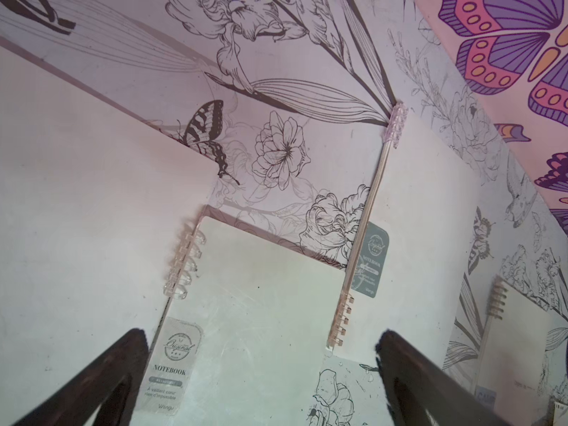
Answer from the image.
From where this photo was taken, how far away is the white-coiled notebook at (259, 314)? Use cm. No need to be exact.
21

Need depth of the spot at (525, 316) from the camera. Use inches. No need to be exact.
17

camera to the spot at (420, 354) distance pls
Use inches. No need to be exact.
3

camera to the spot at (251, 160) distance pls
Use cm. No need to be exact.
20

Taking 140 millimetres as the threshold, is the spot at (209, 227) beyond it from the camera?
Yes

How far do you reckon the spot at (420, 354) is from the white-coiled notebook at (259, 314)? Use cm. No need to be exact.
15

